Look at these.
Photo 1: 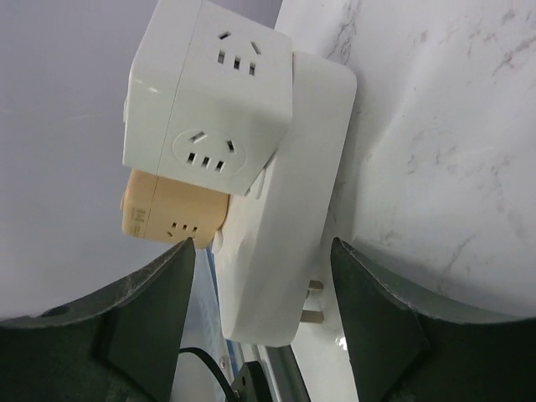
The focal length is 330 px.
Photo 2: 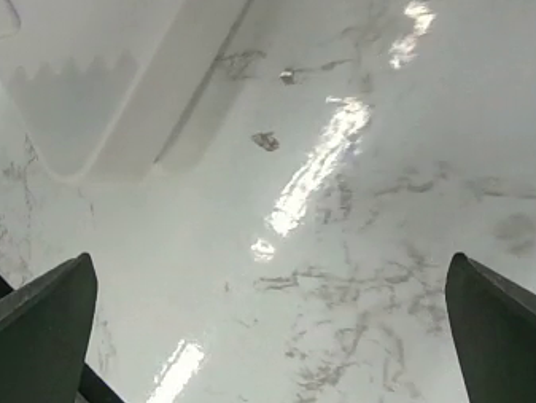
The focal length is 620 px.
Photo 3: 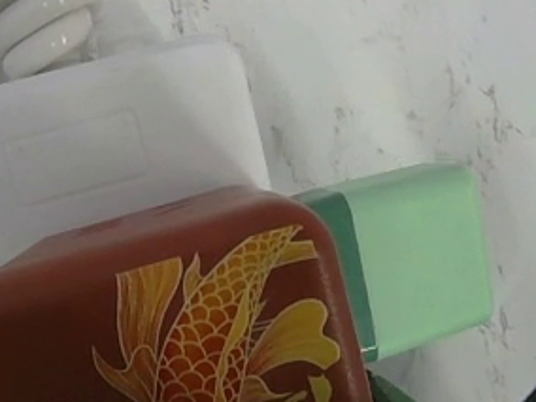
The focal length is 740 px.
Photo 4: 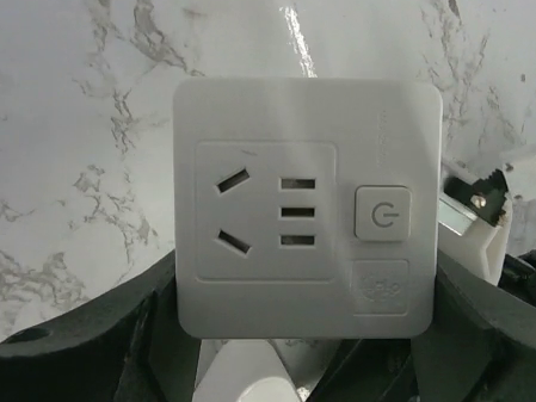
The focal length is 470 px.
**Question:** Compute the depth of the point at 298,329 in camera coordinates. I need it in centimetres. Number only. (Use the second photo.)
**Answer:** 23.9

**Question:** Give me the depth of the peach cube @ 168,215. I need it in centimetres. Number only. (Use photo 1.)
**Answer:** 18.9

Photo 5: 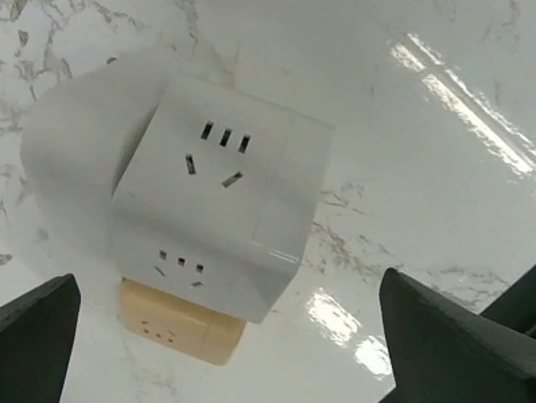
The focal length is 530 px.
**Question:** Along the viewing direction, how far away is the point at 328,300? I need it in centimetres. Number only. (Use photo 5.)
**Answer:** 29.6

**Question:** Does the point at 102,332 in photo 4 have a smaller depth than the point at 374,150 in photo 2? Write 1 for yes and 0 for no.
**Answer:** 1

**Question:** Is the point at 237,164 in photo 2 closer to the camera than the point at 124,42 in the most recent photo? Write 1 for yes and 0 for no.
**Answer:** 1

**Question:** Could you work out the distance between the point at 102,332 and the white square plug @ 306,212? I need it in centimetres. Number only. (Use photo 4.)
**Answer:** 4.8

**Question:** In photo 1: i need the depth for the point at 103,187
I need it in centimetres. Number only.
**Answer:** 35.1

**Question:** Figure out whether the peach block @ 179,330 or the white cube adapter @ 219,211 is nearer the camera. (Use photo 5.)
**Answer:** white cube adapter

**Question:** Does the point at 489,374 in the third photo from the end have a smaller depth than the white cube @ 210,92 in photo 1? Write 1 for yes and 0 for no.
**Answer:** 0

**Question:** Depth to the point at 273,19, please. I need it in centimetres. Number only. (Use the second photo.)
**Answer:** 22.3

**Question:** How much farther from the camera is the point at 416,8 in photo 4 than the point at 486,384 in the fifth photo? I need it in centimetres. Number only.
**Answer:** 17.2

